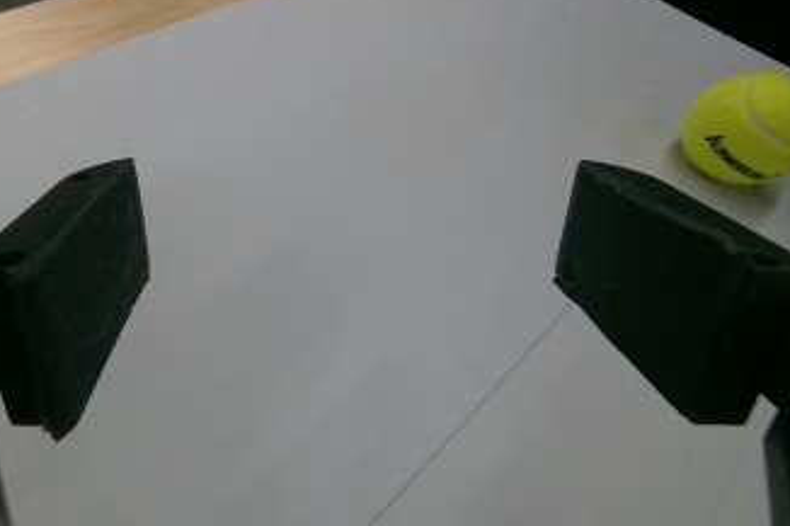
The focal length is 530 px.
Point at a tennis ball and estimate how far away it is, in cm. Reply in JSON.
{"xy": [752, 127], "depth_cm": 29.3}
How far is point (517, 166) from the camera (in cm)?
31.9
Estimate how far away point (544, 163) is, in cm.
32.4
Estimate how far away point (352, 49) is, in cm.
36.4
